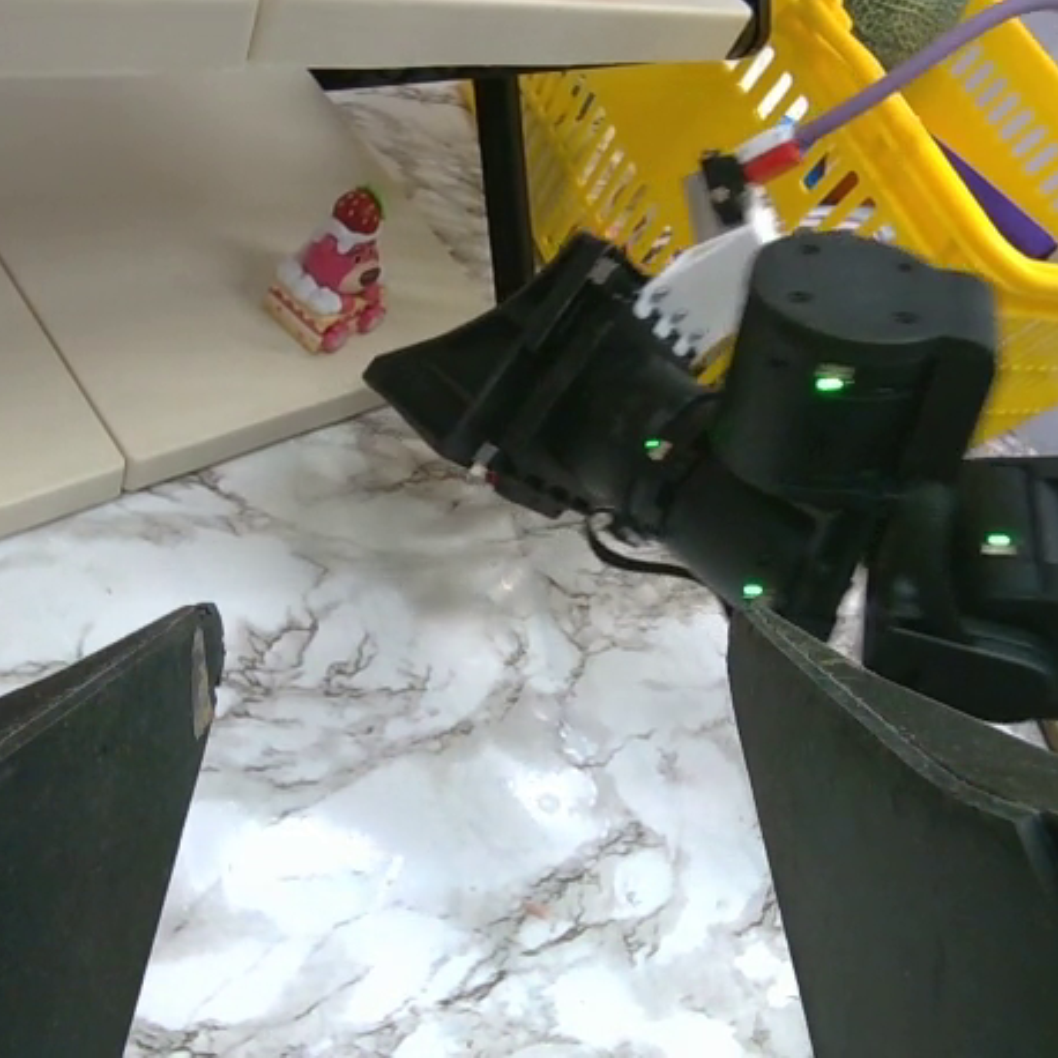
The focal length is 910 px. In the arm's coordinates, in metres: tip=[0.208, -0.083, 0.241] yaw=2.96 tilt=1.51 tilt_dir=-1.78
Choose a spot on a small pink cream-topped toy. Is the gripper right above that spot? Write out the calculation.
Small pink cream-topped toy: pixel (326, 294)
Where the gripper would land: (191, 909)
Offset right in the image ≈ -0.003 m
Offset up in the image ≈ 0.251 m
Image right, in the arm's axes = (cos(yaw), sin(yaw)) = (cos(2.96), sin(2.96)) = (-0.984, 0.181)
Image up, in the arm's axes = (-sin(yaw), cos(yaw)) = (-0.181, -0.984)
Move = offset right × image right + offset up × image up = -0.003 × (-0.984, 0.181) + 0.251 × (-0.181, -0.984) = (-0.042, -0.248) m
Target = tip + move = (0.208, -0.083) + (-0.042, -0.248) = (0.166, -0.331) m
Length of the move = √((-0.042)² + (-0.248)²) = 0.252 m
Lined up (within 0.02 m)? 0.252 ≥ 0.02, so no
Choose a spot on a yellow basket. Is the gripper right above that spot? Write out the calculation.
Yellow basket: pixel (613, 135)
Where the gripper would land: (191, 909)
Offset right in the image ≈ 0.134 m
Offset up in the image ≈ 0.413 m
Image right, in the arm's axes = (cos(yaw), sin(yaw)) = (cos(2.96), sin(2.96)) = (-0.984, 0.181)
Image up, in the arm's axes = (-sin(yaw), cos(yaw)) = (-0.181, -0.984)
Move = offset right × image right + offset up × image up = 0.134 × (-0.984, 0.181) + 0.413 × (-0.181, -0.984) = (-0.207, -0.382) m
Target = tip + move = (0.208, -0.083) + (-0.207, -0.382) = (0.001, -0.465) m
Length of the move = √((-0.207)² + (-0.382)²) = 0.434 m
Lined up (within 0.02 m)? 0.434 ≥ 0.02, so no
